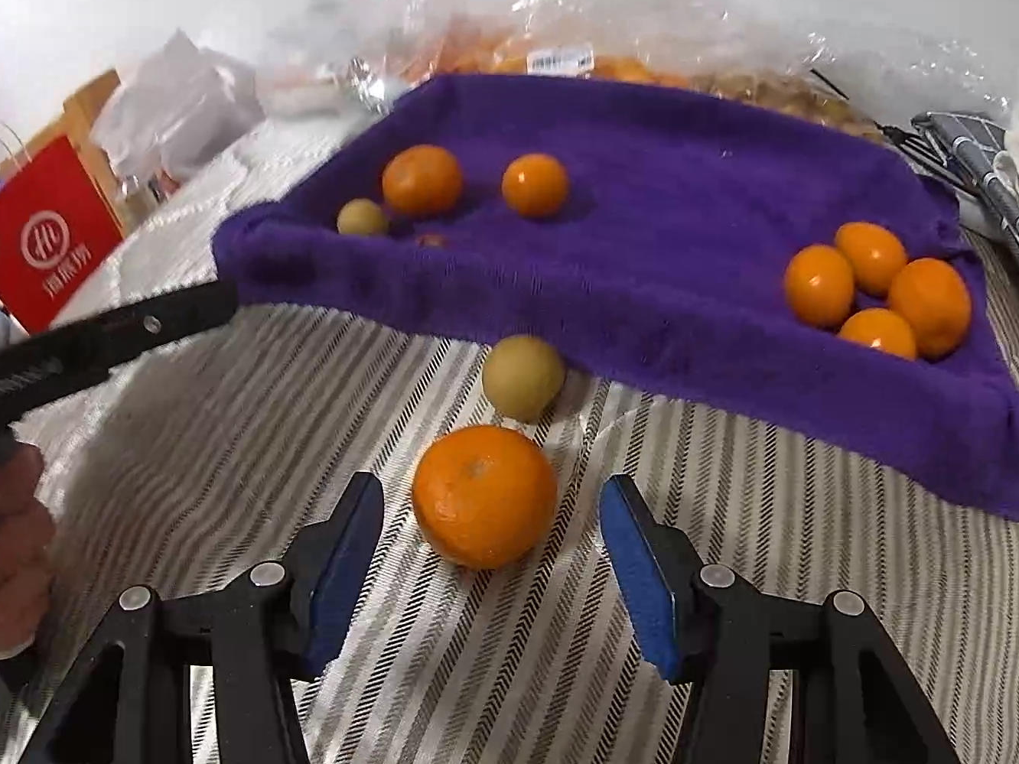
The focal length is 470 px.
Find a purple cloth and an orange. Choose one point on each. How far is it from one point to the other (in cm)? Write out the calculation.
Purple cloth: pixel (709, 186), depth ≈ 22.9 cm
Orange: pixel (483, 492), depth ≈ 11.3 cm
Difference across the image ≈ 17.9 cm
Depth difference = 22.9 - 11.3 = 11.6 cm
Total distance = sqrt(difference across the image^2 + depth difference^2) = sqrt(17.9^2 + 11.6^2) = 21.3 cm
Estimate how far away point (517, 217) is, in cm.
22.3
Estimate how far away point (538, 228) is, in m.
0.22
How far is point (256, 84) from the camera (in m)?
0.37
